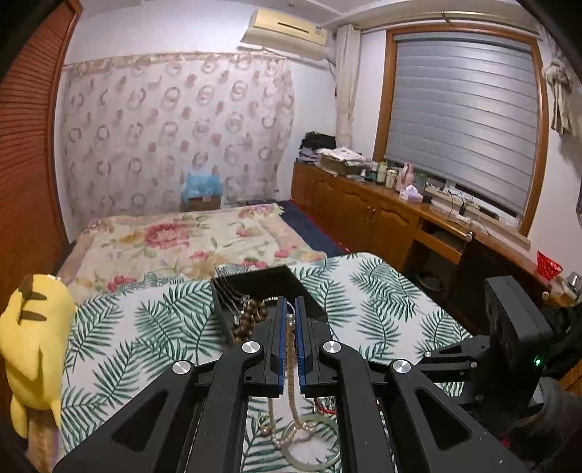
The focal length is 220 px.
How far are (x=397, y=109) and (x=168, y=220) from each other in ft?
6.79

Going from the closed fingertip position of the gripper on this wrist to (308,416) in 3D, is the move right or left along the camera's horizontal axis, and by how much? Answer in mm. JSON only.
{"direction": "right", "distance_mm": 20}

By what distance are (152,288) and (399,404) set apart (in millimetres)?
409

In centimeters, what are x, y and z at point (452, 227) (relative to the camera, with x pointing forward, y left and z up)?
(103.8, -92.7, 11.3)

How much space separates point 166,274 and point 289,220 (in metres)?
0.85

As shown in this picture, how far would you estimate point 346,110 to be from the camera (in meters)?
1.90

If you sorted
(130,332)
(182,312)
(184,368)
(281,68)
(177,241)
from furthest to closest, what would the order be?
(281,68) → (177,241) → (182,312) → (130,332) → (184,368)

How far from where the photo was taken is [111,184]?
4.792 feet

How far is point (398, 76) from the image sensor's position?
4.702ft

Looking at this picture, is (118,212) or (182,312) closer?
(182,312)

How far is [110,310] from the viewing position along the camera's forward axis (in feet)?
0.91

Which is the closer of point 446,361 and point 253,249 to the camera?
point 446,361

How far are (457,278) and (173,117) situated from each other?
2273mm

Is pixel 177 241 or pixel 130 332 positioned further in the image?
pixel 177 241

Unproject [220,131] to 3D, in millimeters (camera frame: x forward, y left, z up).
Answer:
(1800, 646, 1076)

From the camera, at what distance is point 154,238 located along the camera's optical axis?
1025mm

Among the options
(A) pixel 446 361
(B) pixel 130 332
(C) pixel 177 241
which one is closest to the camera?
(A) pixel 446 361

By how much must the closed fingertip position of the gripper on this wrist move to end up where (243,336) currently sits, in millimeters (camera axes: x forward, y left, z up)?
(143, 62, -82)

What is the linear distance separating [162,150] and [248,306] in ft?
6.31

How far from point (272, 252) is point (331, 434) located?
90.2 centimetres

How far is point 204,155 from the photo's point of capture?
184.7 centimetres

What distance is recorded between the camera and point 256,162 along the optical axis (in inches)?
82.24

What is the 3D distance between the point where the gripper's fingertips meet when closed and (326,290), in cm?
29.4

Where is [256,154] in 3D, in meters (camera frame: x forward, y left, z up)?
(2.055, 0.337, 0.917)

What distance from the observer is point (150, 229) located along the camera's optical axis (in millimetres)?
1088

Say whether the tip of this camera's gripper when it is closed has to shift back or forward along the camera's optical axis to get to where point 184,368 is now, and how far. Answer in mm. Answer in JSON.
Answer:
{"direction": "back", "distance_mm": 67}

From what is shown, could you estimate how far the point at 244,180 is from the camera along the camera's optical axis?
212.6cm
